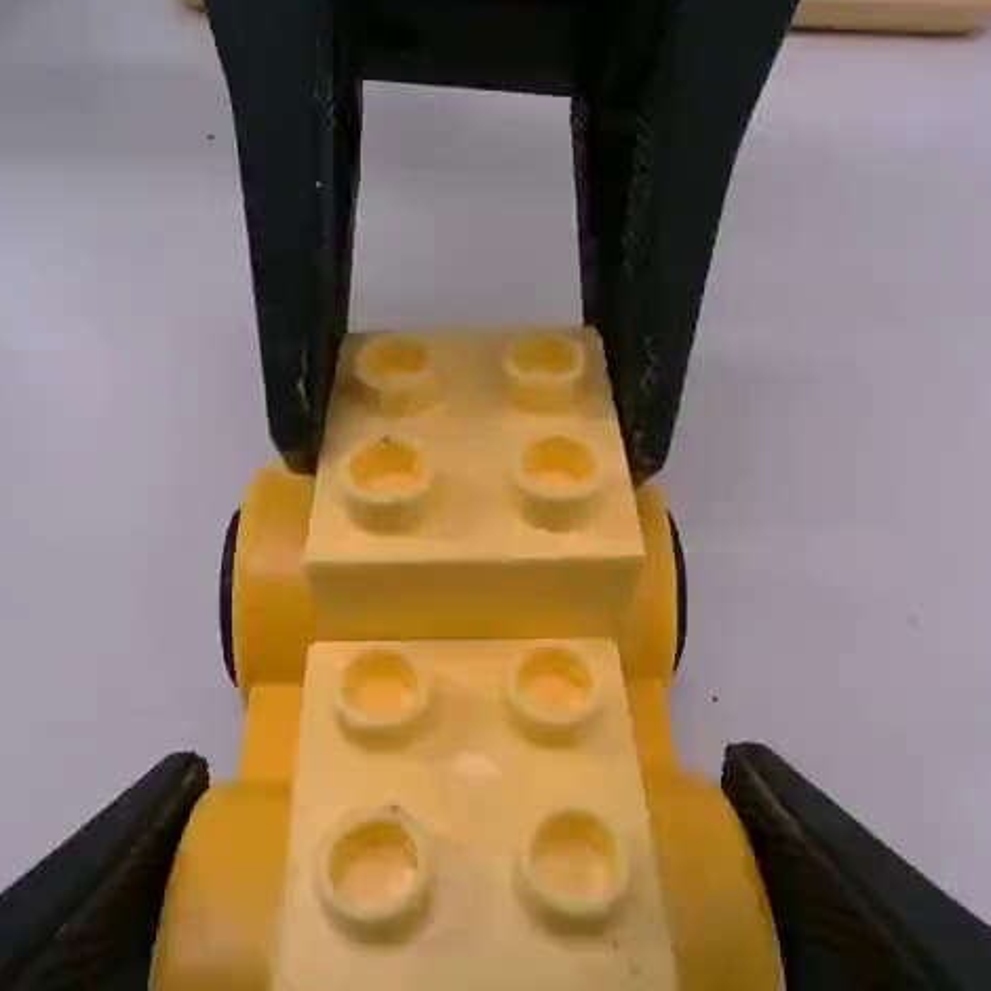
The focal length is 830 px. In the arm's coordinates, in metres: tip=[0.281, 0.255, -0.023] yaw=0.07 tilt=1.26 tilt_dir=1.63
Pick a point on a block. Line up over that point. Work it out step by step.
Block: pixel (471, 823)
Spot straight below the gripper: (476, 797)
Gap right in the image ≈ -0.001 m
Gap up in the image ≈ -0.013 m
Image right, in the arm's axes = (cos(yaw), sin(yaw)) = (cos(0.07), sin(0.07)) = (0.998, 0.070)
Image up, in the arm's axes = (-sin(yaw), cos(yaw)) = (-0.070, 0.998)
Move = gap right × image right + gap up × image up = -0.001 × (0.998, 0.070) + (-0.013) × (-0.070, 0.998) = (0.000, -0.013) m
New position = tip + move = (0.281, 0.255) + (0.000, -0.013) = (0.281, 0.242) m
Distance to move = √(0.000² + (-0.013)²) = 0.013 m
Lined up already (within 0.02 m)? 0.013 < 0.02, so yes
